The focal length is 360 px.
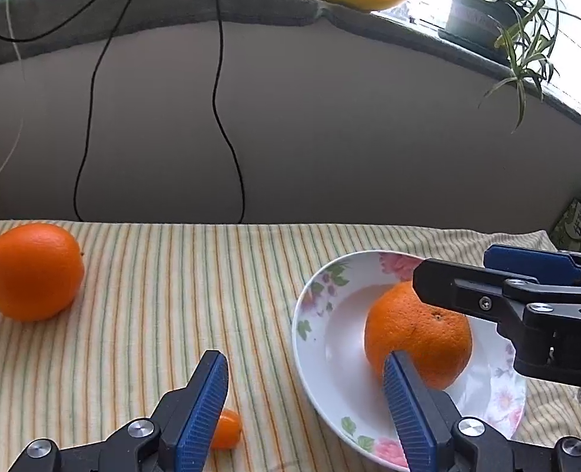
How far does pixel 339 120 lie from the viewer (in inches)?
18.24

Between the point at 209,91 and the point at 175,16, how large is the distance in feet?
0.34

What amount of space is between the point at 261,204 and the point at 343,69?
0.23 m

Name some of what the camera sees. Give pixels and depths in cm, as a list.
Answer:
- striped tablecloth [149, 321]: 23.0 cm
- floral plate [330, 351]: 22.4 cm

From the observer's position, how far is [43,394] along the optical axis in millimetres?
168

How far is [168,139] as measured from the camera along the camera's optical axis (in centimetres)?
42.5

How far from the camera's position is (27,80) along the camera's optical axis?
0.32 meters

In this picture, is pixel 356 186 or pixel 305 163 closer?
pixel 305 163

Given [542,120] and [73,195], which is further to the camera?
[542,120]

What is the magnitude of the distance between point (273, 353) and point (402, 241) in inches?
7.42

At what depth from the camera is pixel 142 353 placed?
0.21 meters

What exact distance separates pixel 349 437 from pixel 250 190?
39.6cm

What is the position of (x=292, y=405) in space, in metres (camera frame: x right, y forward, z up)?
(0.000, 0.205, -0.104)

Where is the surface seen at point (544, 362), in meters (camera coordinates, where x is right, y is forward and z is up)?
(0.068, 0.075, -0.033)

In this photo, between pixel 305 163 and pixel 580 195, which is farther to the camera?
pixel 580 195

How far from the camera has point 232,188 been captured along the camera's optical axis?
0.50m

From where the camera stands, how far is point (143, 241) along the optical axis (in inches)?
11.15

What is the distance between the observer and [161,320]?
0.762 ft
